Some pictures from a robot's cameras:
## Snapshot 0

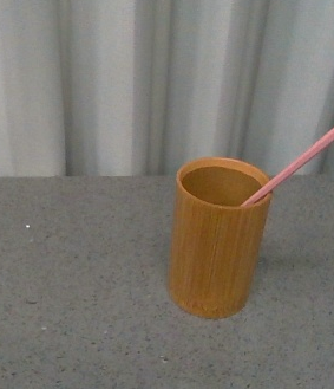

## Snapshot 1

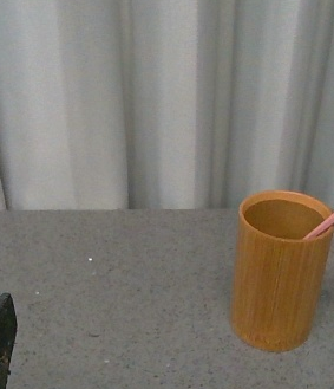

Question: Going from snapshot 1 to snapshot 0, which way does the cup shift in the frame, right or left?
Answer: left

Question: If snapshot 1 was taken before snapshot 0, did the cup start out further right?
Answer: yes

